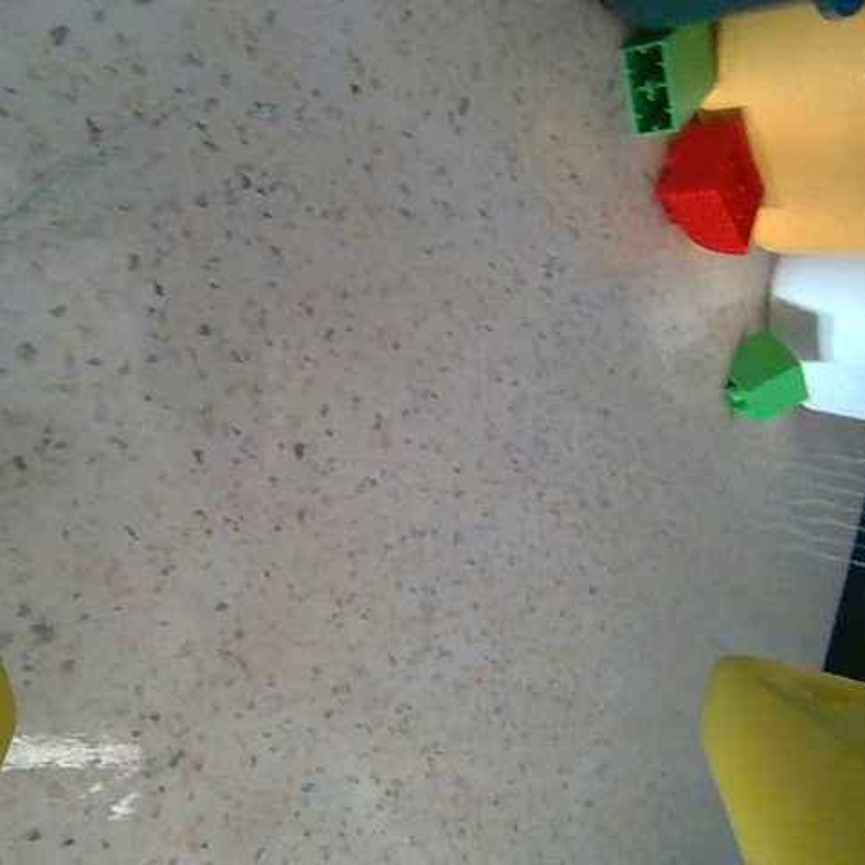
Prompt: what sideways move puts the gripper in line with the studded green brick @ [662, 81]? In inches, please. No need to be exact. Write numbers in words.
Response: Four inches to the right.

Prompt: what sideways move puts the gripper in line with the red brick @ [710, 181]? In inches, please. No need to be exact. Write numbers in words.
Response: Five inches to the right.

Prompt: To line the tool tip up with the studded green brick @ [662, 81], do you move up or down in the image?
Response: Up.

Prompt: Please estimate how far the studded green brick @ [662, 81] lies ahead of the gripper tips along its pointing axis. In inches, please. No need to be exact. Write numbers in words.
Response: Eight inches.

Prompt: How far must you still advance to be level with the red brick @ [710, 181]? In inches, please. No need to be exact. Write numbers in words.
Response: Eight inches.

